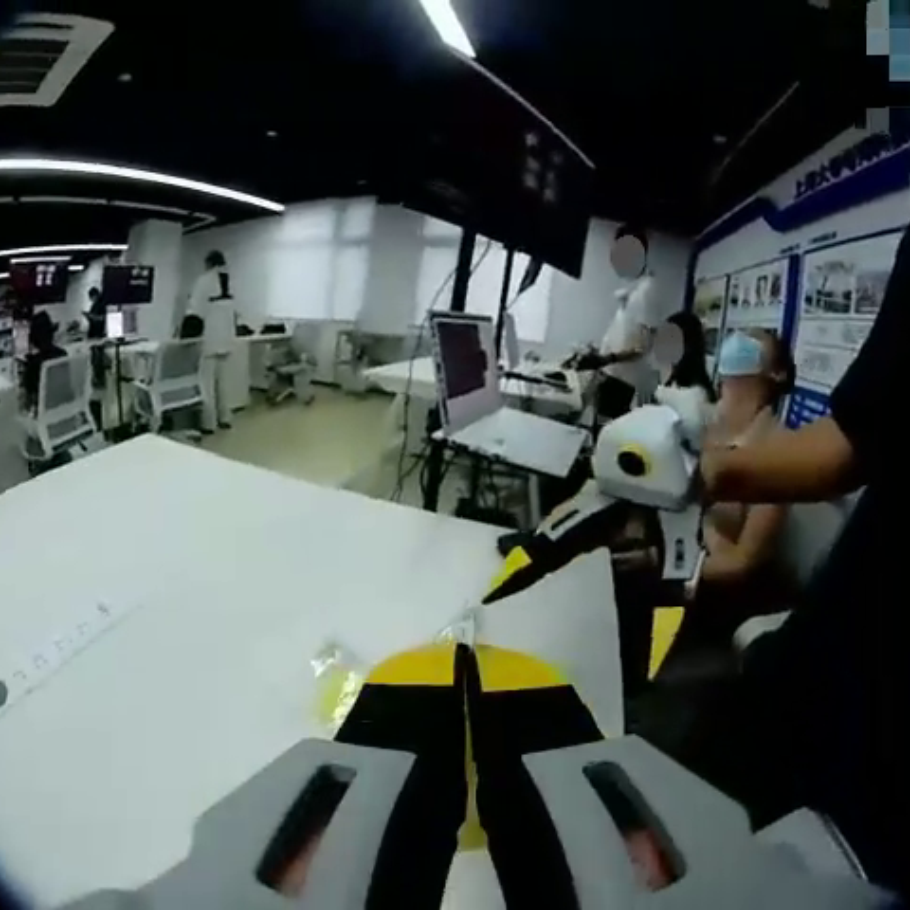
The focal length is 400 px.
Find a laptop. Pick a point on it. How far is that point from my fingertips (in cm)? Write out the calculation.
Where the fingertips would meet: at (460, 610), depth: about 12.4 cm
Laptop: at (518, 436), depth: about 86.1 cm
Forward = object depth - fingertip depth = 86.1 - 12.4 = 73.7 cm
Right of the fingertips: about 11.0 cm
Down from the fingertips: about -9.1 cm
Total distance = sqrt(forward^2 + right^2 + down^2) = sqrt(73.7^2 + 11.0^2 + (-9.1)^2) = 75.1 cm
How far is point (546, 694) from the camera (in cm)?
7.4
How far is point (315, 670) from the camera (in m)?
0.355
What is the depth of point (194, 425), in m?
3.018
